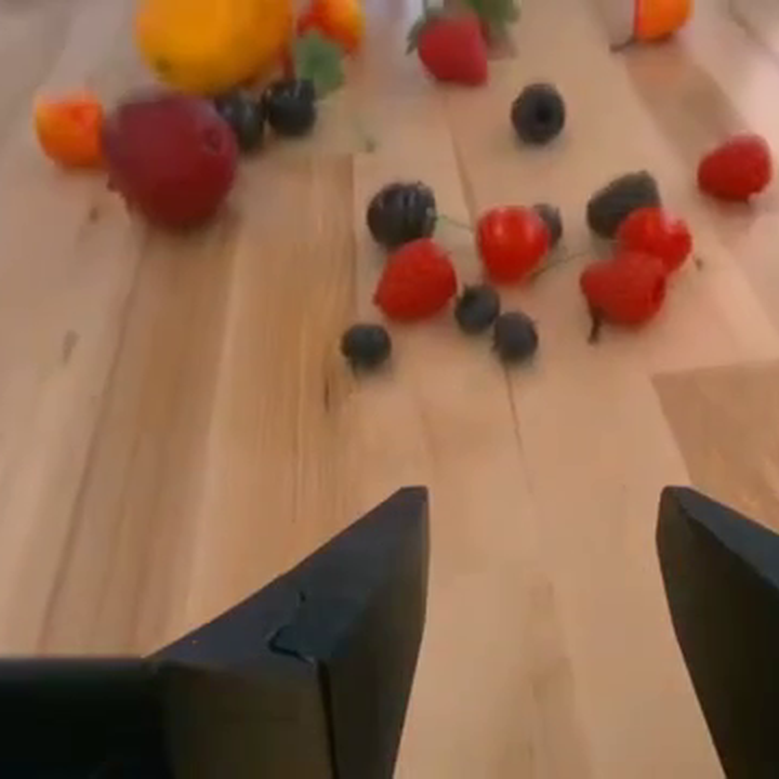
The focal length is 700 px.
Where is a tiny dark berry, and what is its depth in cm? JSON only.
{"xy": [293, 98], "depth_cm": 29.8}
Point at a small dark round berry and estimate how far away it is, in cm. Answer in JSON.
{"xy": [479, 301], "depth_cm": 22.0}
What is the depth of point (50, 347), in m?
0.224
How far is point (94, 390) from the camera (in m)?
0.212
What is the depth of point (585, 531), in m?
0.179
